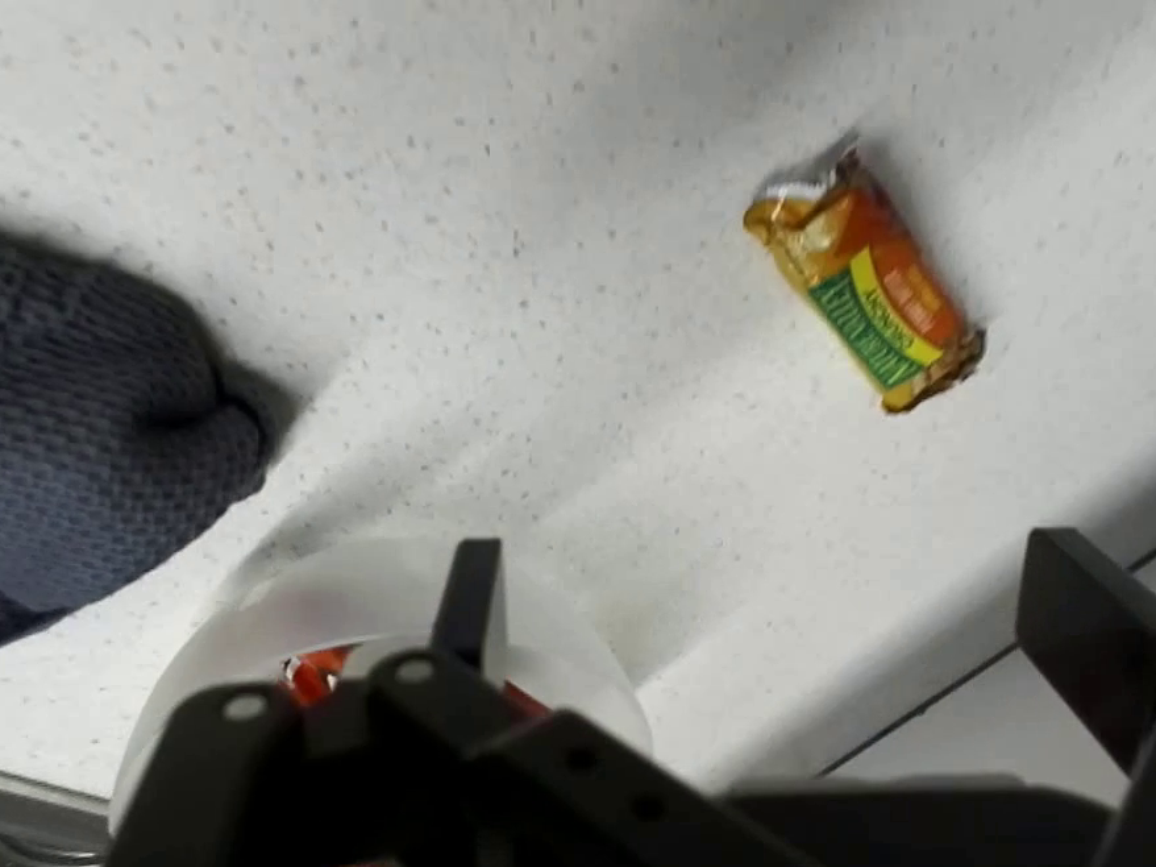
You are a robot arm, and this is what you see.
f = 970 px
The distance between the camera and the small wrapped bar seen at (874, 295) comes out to 12.7 in.
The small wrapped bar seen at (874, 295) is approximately 1.6 in in width.
